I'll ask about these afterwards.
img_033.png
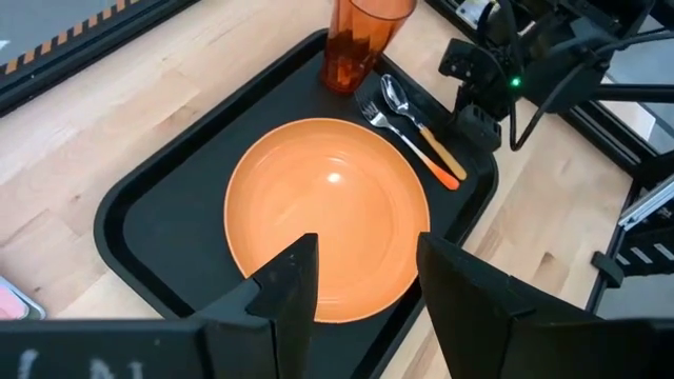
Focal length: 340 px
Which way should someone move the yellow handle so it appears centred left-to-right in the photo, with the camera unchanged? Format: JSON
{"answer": "left"}

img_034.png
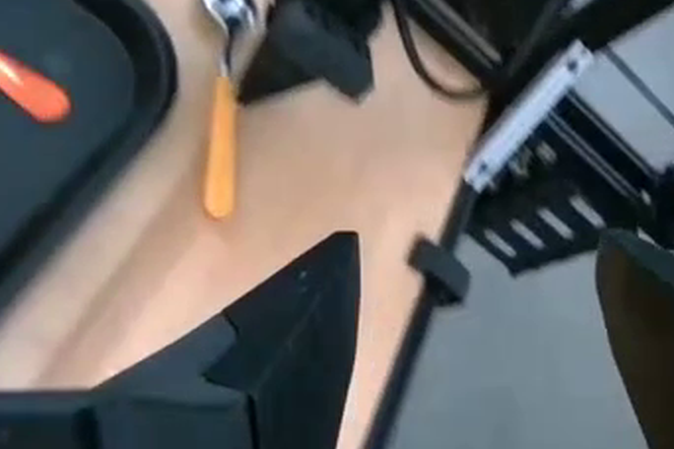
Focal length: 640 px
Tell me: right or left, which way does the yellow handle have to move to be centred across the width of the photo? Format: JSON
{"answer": "right"}

